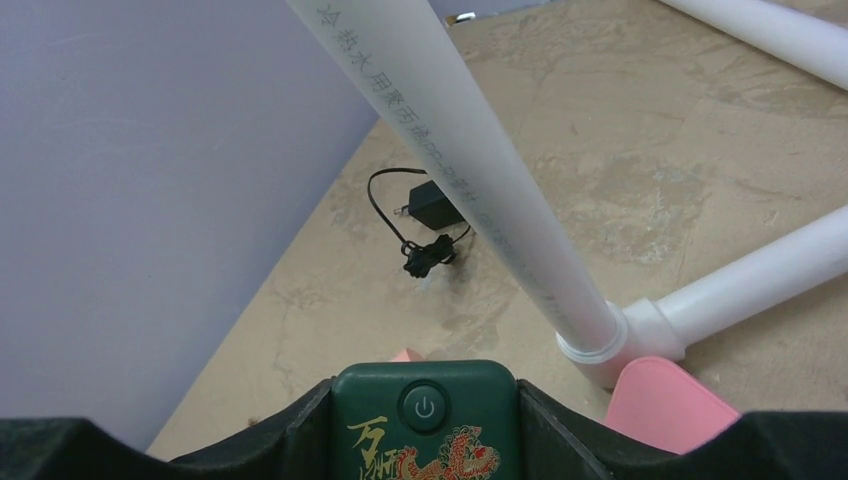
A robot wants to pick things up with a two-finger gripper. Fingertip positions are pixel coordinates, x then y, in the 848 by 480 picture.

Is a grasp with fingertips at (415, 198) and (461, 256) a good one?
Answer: No

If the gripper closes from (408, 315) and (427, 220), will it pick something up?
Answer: No

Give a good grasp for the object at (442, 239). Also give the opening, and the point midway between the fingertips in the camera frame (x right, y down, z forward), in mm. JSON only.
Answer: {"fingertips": [[389, 273], [480, 245]], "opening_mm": 76, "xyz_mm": [0, 10, 309]}

